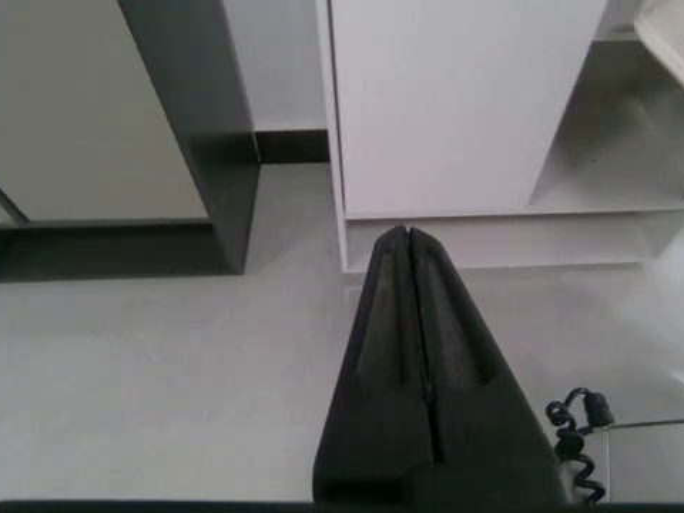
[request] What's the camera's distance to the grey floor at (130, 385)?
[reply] 62.5 cm.
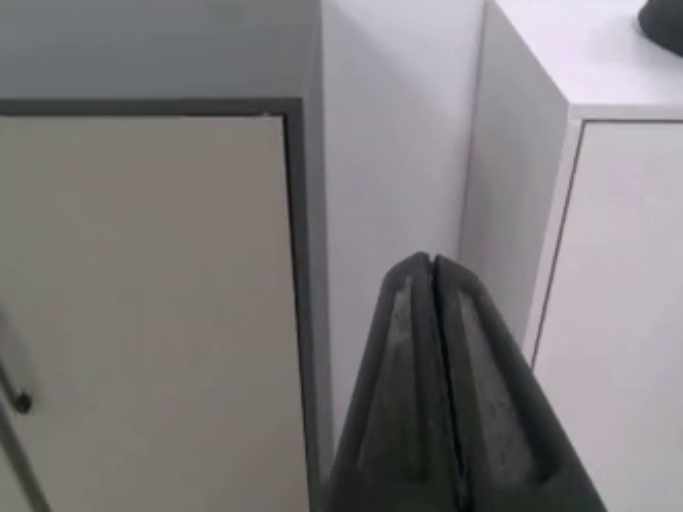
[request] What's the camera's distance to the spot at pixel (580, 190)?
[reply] 40.2 cm.
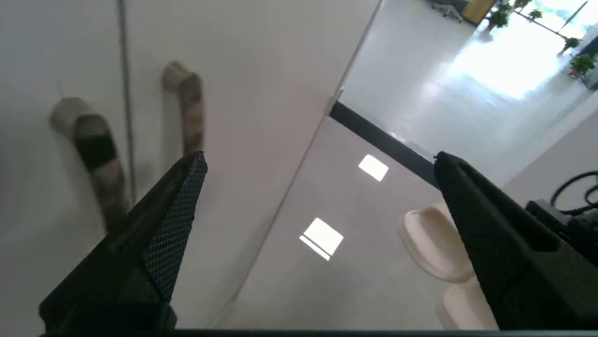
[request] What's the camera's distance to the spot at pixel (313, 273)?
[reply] 90.0 cm.
